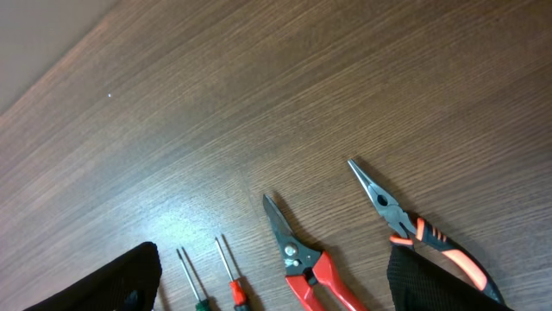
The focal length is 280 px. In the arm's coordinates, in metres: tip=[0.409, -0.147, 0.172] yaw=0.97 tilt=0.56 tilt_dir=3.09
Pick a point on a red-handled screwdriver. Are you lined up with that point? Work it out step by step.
Red-handled screwdriver: at (240, 297)
Spot straight below the gripper: (334, 199)
Error right in the image ≈ -0.094 m
Error up in the image ≈ -0.105 m
Image right, in the arm's axes = (cos(yaw), sin(yaw)) = (cos(0.97), sin(0.97)) = (0.565, 0.825)
Image up, in the arm's axes = (-sin(yaw), cos(yaw)) = (-0.825, 0.565)
Move = error right · image right + error up · image up = -0.094 · (0.565, 0.825) + (-0.105) · (-0.825, 0.565) = (0.034, -0.137) m
New position = tip + move = (0.409, -0.147) + (0.034, -0.137) = (0.443, -0.284) m
Length of the move = √(0.034² + (-0.137)²) = 0.141 m
Lined up (within 0.02 m)? 0.141 ≥ 0.02, so no
